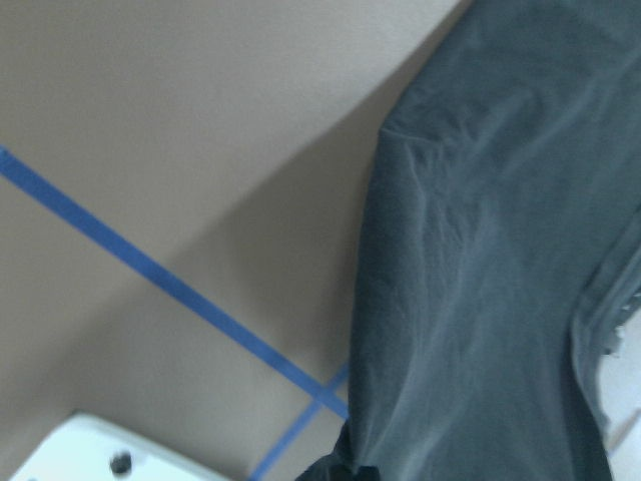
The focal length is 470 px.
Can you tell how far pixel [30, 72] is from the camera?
approximately 7.8 inches
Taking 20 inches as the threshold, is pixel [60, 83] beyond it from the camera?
no
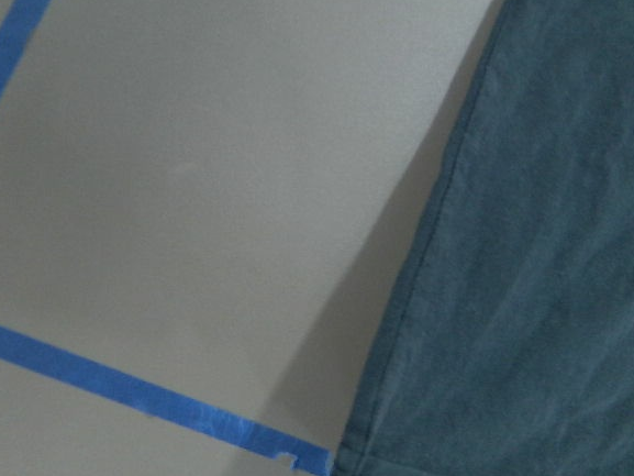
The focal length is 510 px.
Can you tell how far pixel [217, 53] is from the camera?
approximately 7.1 inches
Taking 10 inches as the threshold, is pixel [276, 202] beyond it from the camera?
no
